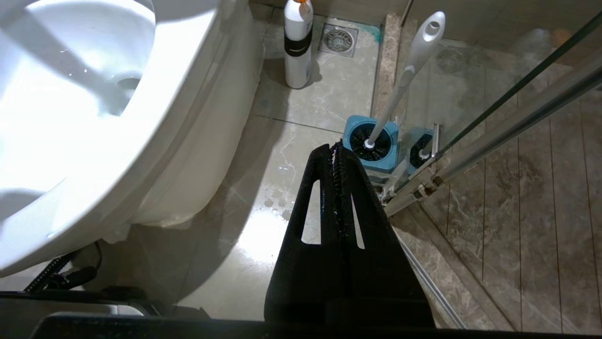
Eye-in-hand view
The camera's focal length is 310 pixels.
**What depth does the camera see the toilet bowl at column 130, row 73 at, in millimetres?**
Depth: 542 millimetres.

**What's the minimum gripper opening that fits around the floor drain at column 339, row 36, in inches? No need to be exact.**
4 inches, roughly.

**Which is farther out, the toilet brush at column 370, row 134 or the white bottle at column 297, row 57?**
The white bottle sits farther back.

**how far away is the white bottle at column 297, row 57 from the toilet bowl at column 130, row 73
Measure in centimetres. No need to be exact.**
About 34 centimetres, straight-line.

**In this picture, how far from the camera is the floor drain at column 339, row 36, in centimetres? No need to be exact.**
87 centimetres or so.

